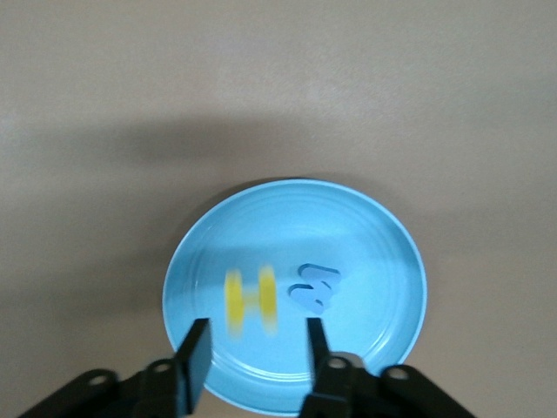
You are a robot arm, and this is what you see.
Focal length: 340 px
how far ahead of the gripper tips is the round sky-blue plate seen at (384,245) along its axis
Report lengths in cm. Ignoring sideways offset, the round sky-blue plate seen at (384,245) is ahead of the fingertips along the approach axis by 9.5 centimetres.
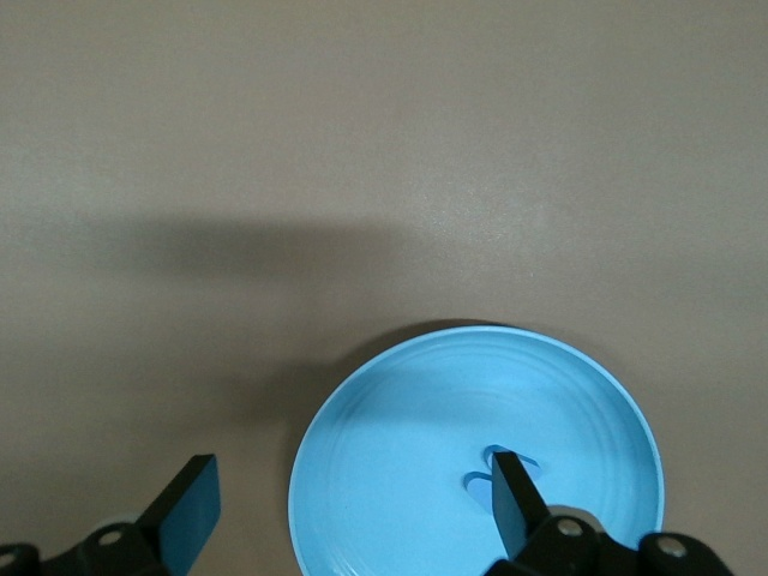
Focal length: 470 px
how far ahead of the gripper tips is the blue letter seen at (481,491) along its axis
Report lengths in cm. Ignoring sideways offset, the blue letter seen at (481,491) is ahead of the fingertips along the approach axis by 8.3 centimetres.
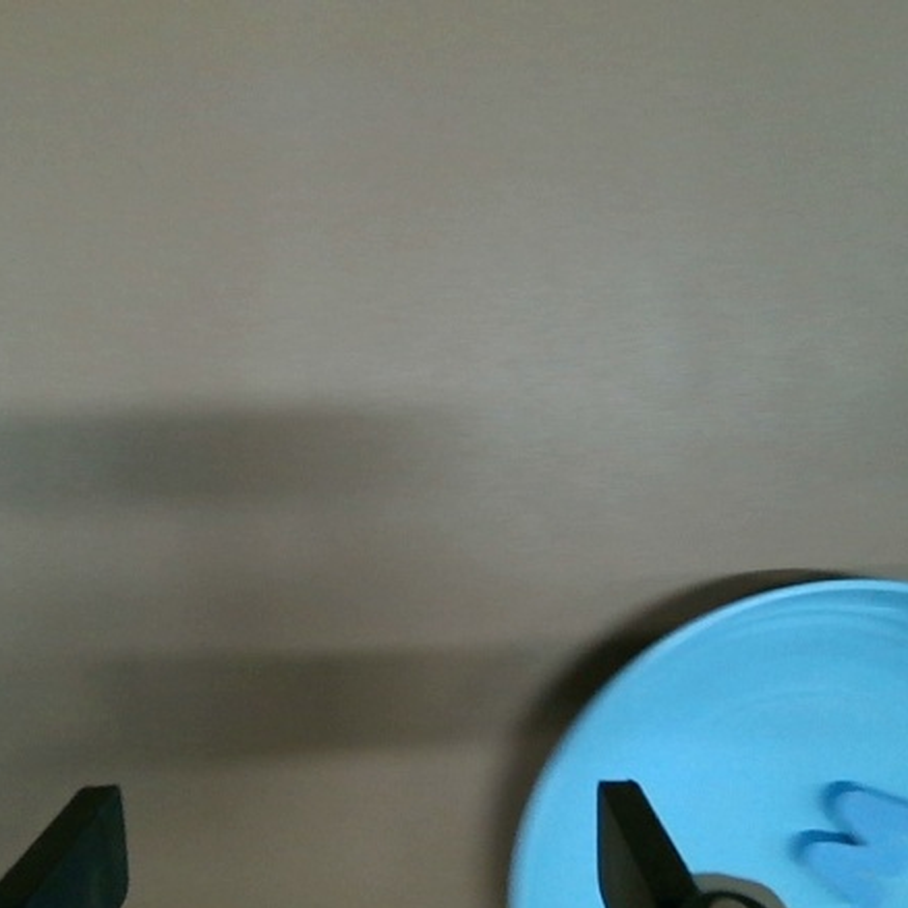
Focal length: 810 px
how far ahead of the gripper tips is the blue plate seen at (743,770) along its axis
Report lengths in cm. Ignoring sideways offset, the blue plate seen at (743,770) is ahead of the fingertips along the approach axis by 8.9 centimetres.
